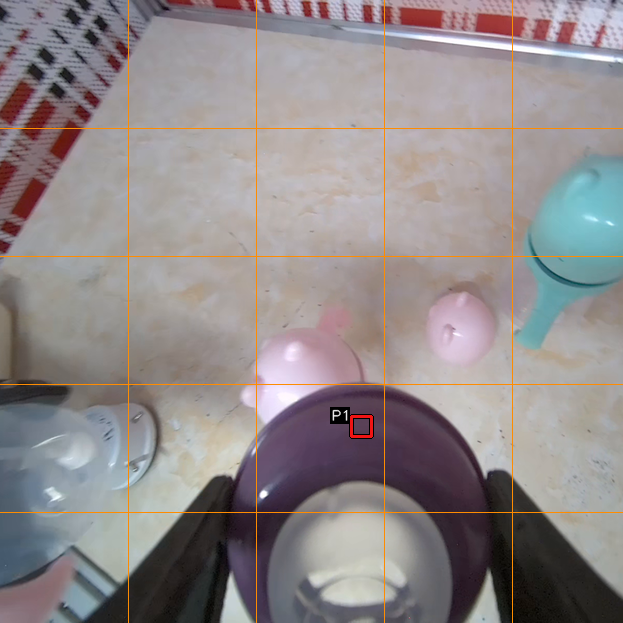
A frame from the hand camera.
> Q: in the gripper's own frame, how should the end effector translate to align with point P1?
right by 0.1 cm and up by 2.5 cm
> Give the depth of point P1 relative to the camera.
8.6 cm
